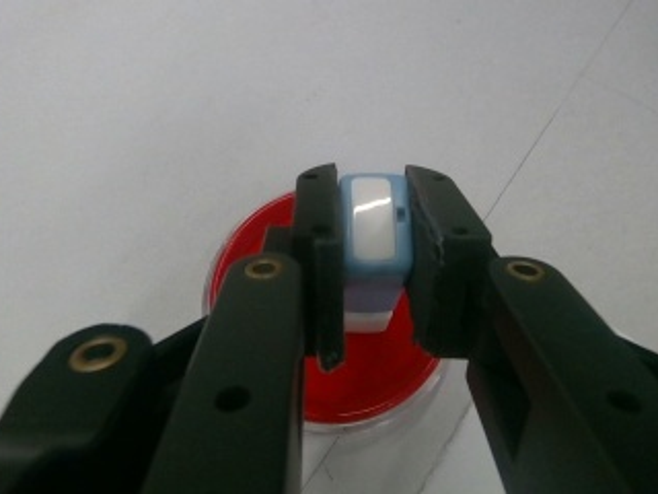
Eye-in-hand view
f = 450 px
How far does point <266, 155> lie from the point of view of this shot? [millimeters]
174 mm
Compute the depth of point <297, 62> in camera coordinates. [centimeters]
19.4 cm
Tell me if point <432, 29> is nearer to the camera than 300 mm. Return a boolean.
true
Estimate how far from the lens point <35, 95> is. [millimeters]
185 mm
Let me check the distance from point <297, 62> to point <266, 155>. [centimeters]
5.0 cm
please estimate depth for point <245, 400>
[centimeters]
5.5 cm
